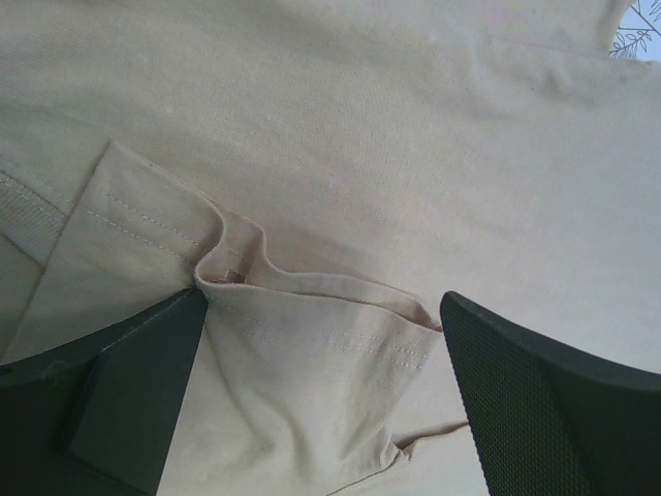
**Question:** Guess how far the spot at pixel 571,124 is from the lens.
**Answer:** 8.1 inches

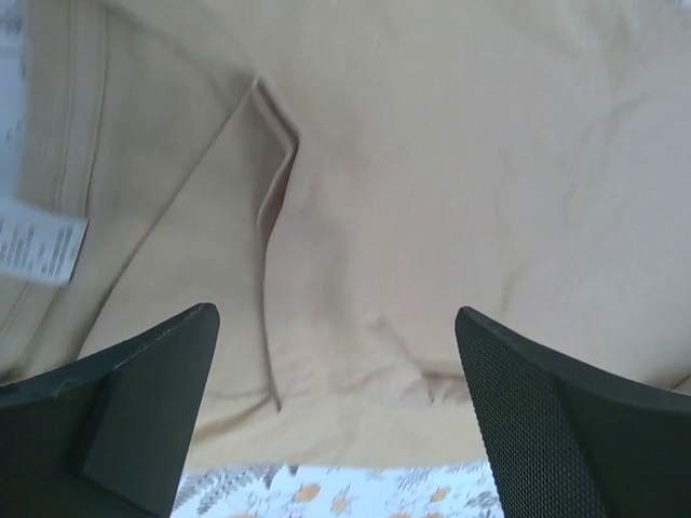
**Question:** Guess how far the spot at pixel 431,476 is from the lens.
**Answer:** 14.0 inches

